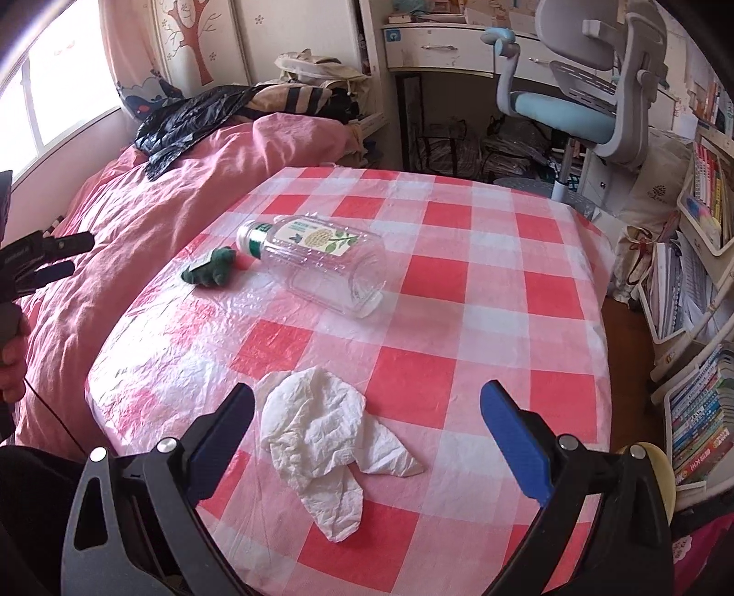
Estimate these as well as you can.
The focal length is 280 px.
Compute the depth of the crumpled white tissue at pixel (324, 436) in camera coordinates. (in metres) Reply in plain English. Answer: Looking through the camera, the crumpled white tissue at pixel (324, 436) is about 0.16 m away.
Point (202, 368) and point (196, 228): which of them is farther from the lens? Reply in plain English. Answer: When point (202, 368) and point (196, 228) are compared by camera distance, the farther is point (196, 228).
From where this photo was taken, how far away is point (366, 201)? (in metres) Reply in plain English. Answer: Looking through the camera, point (366, 201) is about 0.35 m away.
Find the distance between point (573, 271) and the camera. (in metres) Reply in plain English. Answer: In camera coordinates, point (573, 271) has a depth of 0.23 m.
